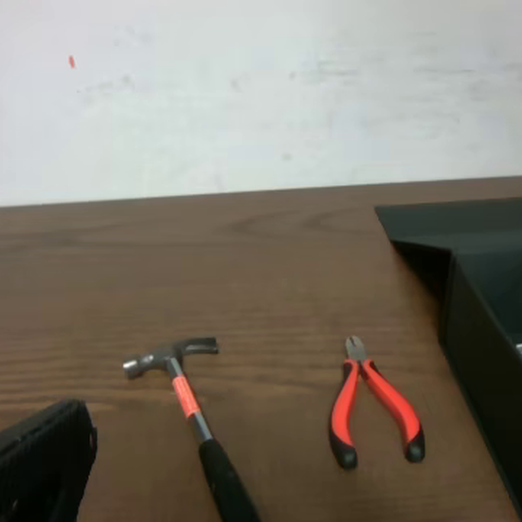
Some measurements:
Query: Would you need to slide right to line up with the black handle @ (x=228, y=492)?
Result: no
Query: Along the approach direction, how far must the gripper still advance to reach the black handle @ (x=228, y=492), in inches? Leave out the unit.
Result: 4.0
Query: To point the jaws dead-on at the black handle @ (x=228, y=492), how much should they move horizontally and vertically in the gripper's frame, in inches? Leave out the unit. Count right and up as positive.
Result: [-2.0, -5.9]
